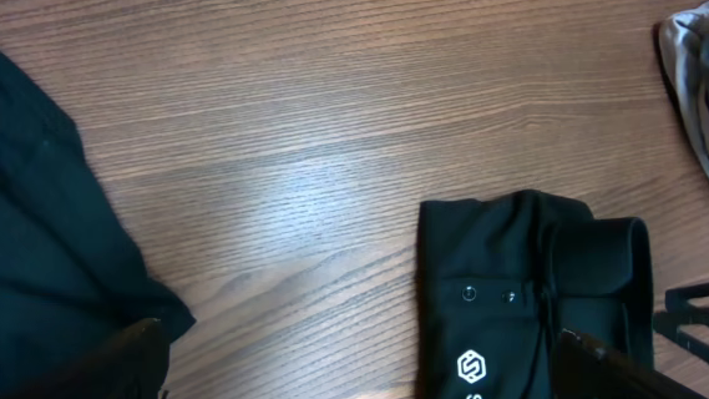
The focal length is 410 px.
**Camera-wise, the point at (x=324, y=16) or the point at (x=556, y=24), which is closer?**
the point at (x=324, y=16)

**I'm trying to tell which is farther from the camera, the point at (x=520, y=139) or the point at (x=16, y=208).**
the point at (x=520, y=139)

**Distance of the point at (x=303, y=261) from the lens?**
33.9 centimeters

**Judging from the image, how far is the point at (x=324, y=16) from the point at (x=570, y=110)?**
27.2 centimeters

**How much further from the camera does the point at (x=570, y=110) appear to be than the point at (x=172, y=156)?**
10.1 centimeters

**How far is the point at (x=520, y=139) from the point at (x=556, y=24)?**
14.1 centimeters

